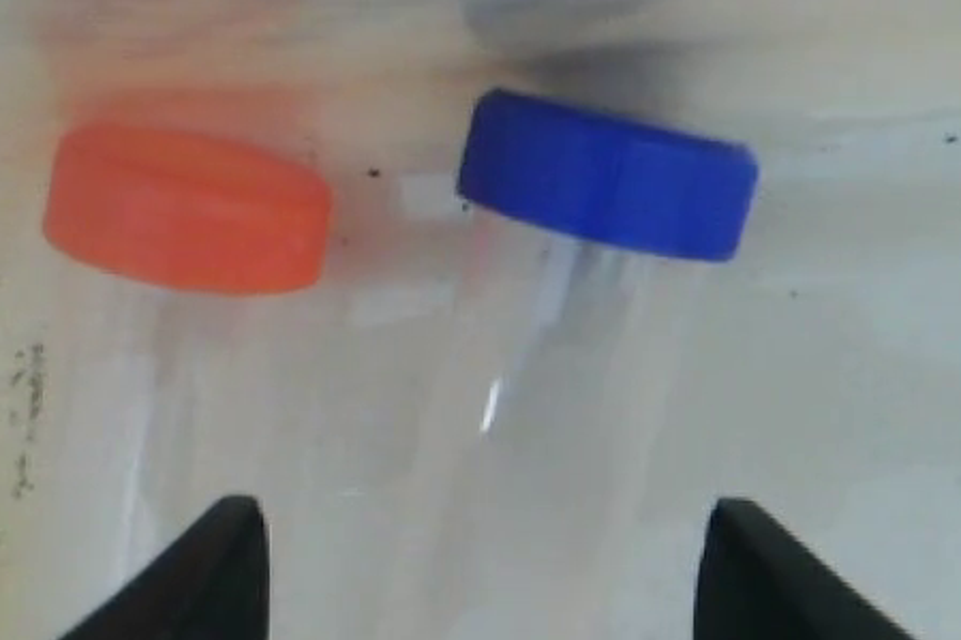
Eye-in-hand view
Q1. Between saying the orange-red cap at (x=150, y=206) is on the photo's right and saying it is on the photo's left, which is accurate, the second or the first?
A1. The second

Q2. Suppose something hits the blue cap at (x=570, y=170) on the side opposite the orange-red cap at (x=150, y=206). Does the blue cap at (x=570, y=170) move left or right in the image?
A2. Left

